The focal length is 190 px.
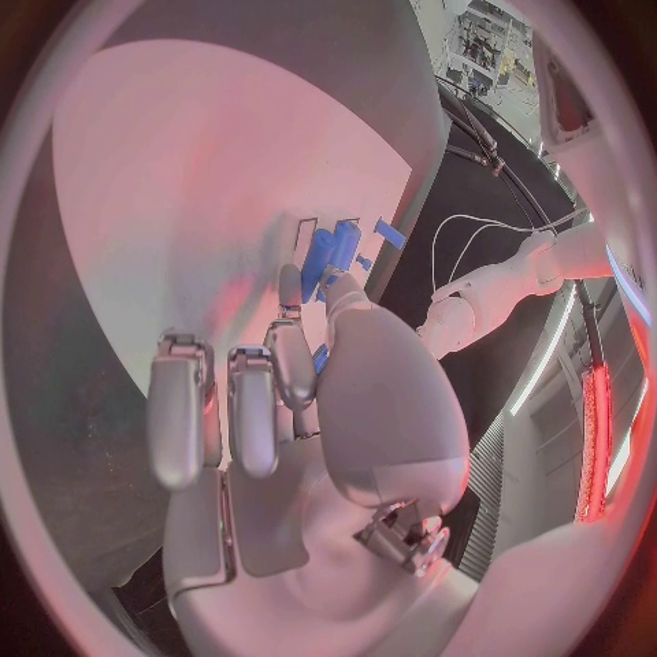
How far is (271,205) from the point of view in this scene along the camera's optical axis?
0.315 feet

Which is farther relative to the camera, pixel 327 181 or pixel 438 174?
pixel 438 174

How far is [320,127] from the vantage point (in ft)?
0.293

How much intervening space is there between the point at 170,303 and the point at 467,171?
0.811 m

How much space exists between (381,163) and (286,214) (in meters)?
0.140

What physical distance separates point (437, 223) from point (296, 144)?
67.8 centimetres

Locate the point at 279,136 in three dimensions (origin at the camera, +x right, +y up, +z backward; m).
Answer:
(-0.022, 0.079, -0.074)

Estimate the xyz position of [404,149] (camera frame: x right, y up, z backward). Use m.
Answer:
(0.116, 0.202, -0.199)

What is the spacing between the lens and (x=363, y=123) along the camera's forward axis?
114mm

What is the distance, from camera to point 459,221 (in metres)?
0.508

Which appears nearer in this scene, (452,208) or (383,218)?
(383,218)

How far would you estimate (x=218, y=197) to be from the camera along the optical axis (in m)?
0.068

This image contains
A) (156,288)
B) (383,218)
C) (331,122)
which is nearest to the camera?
(156,288)

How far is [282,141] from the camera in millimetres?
77

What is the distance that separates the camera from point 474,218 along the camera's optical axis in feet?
1.543

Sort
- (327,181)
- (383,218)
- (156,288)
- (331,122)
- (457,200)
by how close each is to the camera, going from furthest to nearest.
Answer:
1. (457,200)
2. (383,218)
3. (327,181)
4. (331,122)
5. (156,288)

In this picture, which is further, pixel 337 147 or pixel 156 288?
pixel 337 147

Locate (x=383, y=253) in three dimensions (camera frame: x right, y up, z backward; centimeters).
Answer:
(14.3, 13.8, -40.1)

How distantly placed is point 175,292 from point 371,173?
0.631ft

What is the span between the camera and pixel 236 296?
0.110m

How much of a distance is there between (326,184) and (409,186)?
287 millimetres

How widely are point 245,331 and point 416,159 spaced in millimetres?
363

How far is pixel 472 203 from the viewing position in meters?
0.461
